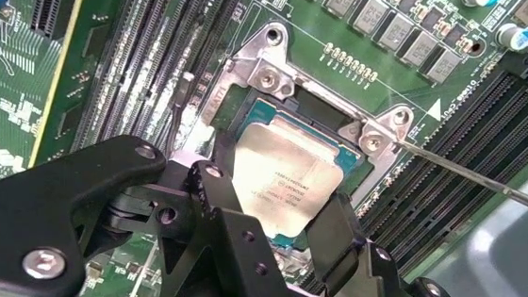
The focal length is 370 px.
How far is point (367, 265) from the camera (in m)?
0.111
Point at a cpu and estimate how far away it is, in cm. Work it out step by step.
Pixel: (284, 176)
Opposite edges: (236, 148), (325, 201)
Apparent size = √((325 − 236)² + (201 − 148)²) = 104 px
True size ≈ 4.1 cm
Depth = focal length × true size ÷ apparent size = 370 × 4.1 ÷ 104 = 14.6 cm
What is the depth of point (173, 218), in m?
0.107
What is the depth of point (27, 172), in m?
0.076
